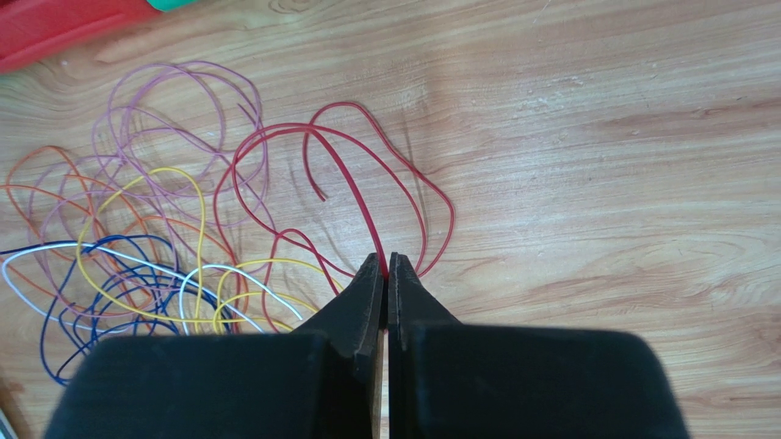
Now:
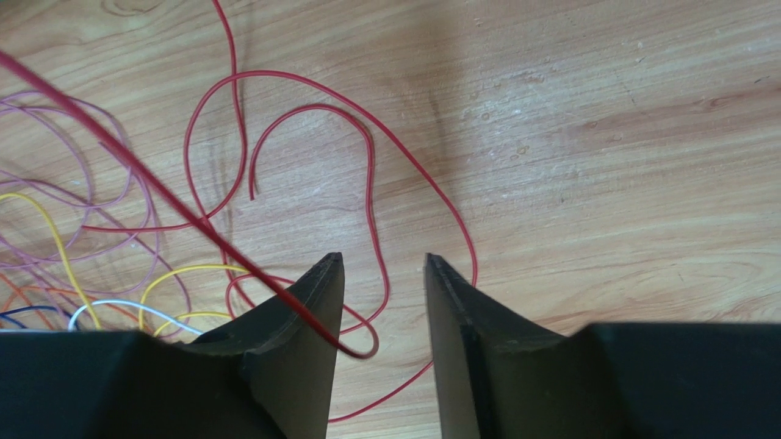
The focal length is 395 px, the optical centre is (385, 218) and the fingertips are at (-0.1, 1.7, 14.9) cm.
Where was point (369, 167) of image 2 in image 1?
[445, 140]
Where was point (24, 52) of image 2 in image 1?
[202, 33]
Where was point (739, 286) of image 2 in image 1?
[726, 263]
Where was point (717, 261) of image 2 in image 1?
[709, 240]
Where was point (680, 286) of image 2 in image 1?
[679, 259]
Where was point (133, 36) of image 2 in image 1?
[286, 27]
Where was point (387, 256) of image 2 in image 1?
[447, 214]
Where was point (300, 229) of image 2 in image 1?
[381, 186]
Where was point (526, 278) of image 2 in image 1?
[556, 243]
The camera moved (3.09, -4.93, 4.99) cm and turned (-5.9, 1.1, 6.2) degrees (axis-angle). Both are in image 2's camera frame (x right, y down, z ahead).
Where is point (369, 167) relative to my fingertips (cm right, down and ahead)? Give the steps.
In image 1: (445, 140)
Lens distortion: small
Without the rotation = (445, 140) rotated by (5.9, -1.1, -6.2) degrees = (428, 91)
Shift in y = 91 − 167 = -76 px
Pixels from centre = 91 − 218 = -127 px
Depth = (focal length × move down − pixels from centre × move ahead) ÷ shift = (395 × (-4.93) − (-127) × 4.99) ÷ (-76) = (-1947.35 − (-633.73)) ÷ (-76) = -1313.62 ÷ (-76) = 17.3 cm
Right of the camera = (x − centre x) × depth ÷ focal length = (369 − 385) × 17.3 ÷ 395 = -0.7 cm
Down from the camera = (y − centre y) × depth ÷ focal length = (167 − 218) × 17.3 ÷ 395 = -2.2 cm
From the fingertips = (right, down, depth) − fingertips = (-0.7, -2.2, 17.3) − (-0.1, 1.7, 14.9) = (-0.6, -3.9, 2.4) cm
Would closing now pinch that exact spot? no
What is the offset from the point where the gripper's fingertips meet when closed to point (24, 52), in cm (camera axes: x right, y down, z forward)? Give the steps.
In image 1: (202, 33)
Lens distortion: small
Without the rotation = (202, 33) rotated by (5.9, -1.1, -6.2) degrees = (160, 2)
Shift in x = 160 − 24 = 136 px
Pixels from centre = 160 − 385 = -225 px
Depth = (focal length × move right − pixels from centre × move ahead) ÷ shift = (395 × 3.09 − (-225) × 4.99) ÷ 136 = (1220.55 − (-1122.75)) ÷ 136 = 2343.3 ÷ 136 = 17.2 cm
Right of the camera ≈ -15.9 cm
Down from the camera ≈ -7.3 cm
From the fingertips = (right, down, depth) − fingertips = (-15.9, -7.3, 17.2) − (-0.1, 1.7, 14.9) = (-15.8, -9.0, 2.3) cm
Would closing now pinch that exact spot? no
